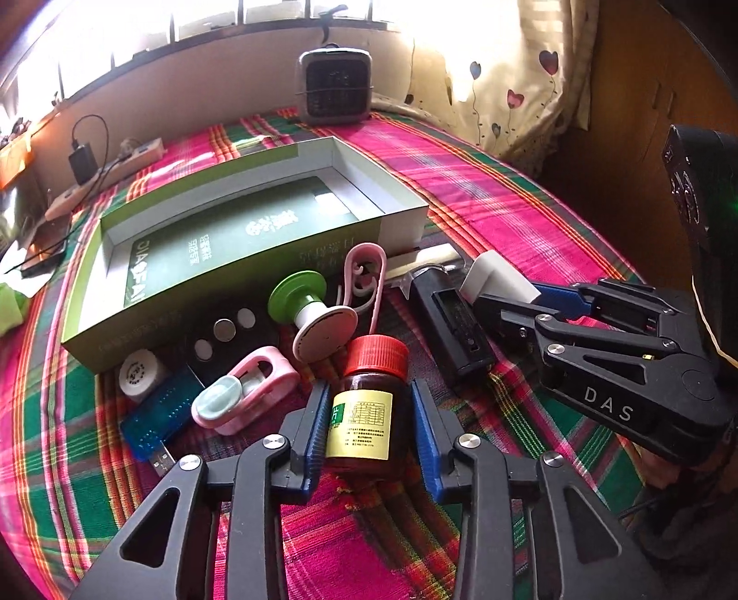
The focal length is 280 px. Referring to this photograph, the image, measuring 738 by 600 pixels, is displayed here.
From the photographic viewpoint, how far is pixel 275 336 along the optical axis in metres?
0.134

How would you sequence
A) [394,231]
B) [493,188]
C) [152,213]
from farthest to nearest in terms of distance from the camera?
[493,188], [152,213], [394,231]

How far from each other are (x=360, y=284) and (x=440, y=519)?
121 millimetres

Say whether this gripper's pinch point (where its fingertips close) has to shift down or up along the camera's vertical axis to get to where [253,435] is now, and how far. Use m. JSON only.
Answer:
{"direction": "down", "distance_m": 0.020}

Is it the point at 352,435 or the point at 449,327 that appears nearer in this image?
the point at 352,435

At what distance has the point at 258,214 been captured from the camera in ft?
0.683

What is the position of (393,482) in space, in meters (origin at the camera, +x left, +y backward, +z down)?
(-0.011, -0.105, 0.071)

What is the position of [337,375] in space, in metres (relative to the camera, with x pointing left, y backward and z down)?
(0.014, -0.134, 0.029)

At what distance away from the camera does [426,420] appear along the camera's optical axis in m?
0.090

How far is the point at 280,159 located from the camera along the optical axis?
0.750ft

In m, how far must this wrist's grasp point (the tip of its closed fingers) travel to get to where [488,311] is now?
0.076

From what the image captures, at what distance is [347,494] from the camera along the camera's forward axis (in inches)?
3.99

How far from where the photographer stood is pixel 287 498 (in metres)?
0.065

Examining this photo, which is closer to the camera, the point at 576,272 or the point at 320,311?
the point at 320,311

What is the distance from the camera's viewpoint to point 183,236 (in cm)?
19.0

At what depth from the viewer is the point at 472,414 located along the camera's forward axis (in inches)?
4.88

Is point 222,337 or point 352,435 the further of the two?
point 222,337

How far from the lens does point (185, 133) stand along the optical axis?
402 millimetres

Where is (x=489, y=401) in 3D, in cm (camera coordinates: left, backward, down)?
(-6.1, -12.8, 4.4)

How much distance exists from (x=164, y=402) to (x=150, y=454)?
0.027 meters

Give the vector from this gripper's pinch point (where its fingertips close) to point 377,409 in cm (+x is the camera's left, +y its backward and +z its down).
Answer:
(-0.3, 3.4, -0.1)

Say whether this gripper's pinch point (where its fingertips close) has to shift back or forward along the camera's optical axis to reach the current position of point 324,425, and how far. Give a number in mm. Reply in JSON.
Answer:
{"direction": "back", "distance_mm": 36}

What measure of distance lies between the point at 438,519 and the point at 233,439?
0.320 feet

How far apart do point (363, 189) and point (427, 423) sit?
206 mm

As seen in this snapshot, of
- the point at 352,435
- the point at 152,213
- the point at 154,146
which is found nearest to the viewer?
the point at 352,435

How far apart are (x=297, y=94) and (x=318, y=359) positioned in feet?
1.369

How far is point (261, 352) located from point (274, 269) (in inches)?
1.90
